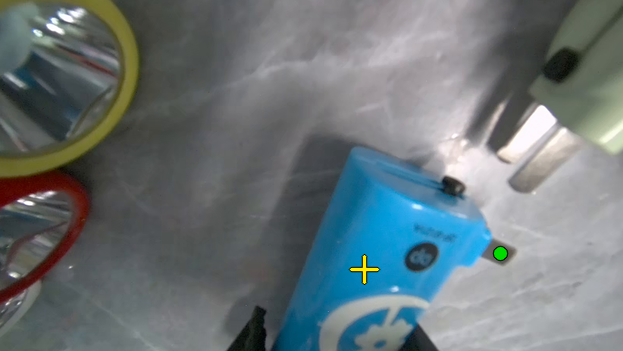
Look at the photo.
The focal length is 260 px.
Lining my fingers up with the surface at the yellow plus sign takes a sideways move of 0.6 cm to the right.
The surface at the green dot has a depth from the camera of 9.0 cm.
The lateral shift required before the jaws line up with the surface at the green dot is 5.6 cm to the right.
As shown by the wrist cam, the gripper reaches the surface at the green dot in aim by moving up.
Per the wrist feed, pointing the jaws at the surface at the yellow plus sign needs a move up.
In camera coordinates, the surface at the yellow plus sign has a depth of 6.1 cm.
